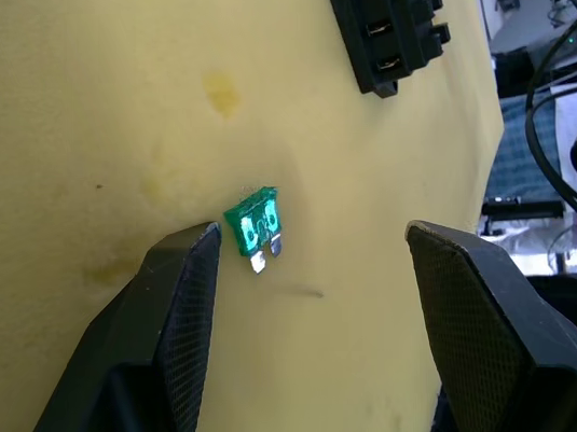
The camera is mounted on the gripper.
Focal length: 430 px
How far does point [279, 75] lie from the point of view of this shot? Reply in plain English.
Point [279, 75] appears at a camera distance of 5 in.
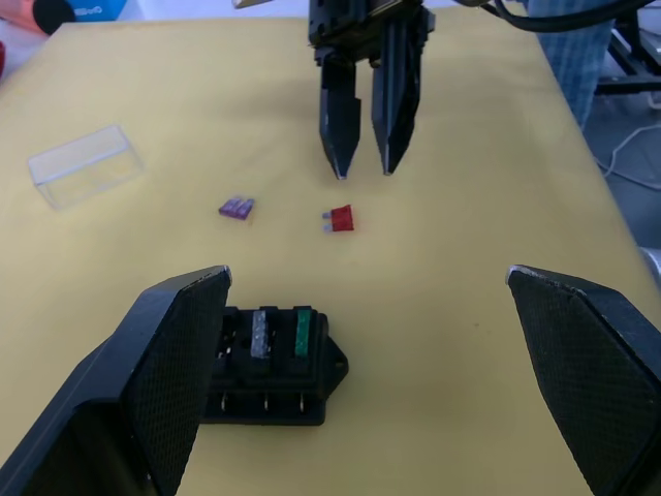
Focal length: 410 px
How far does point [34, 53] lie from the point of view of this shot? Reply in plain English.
Point [34, 53] appears at a camera distance of 18 in.
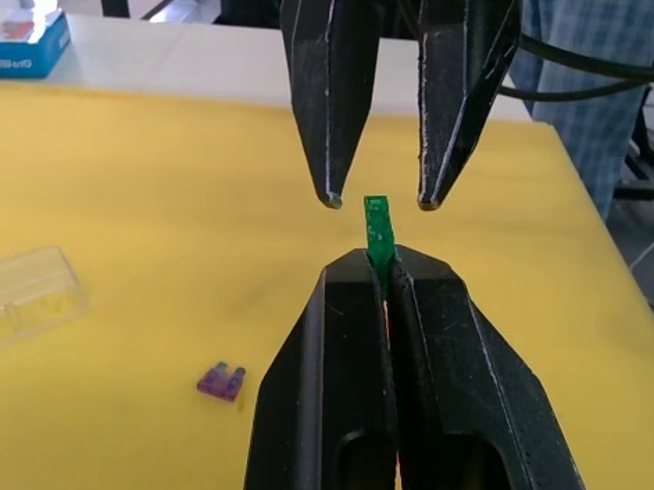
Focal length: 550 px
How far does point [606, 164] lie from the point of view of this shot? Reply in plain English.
Point [606, 164] appears at a camera distance of 38 in.
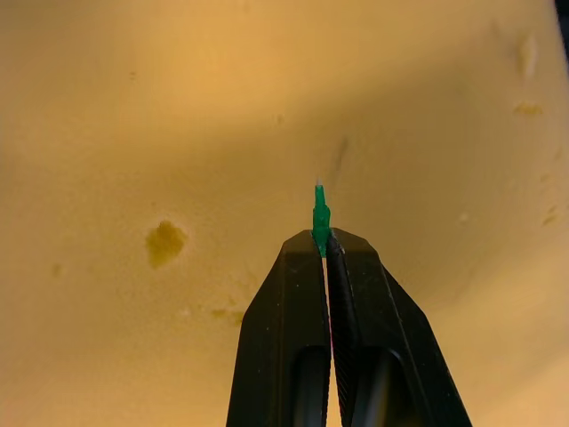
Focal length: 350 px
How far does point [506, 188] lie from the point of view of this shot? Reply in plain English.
Point [506, 188] appears at a camera distance of 6 in.
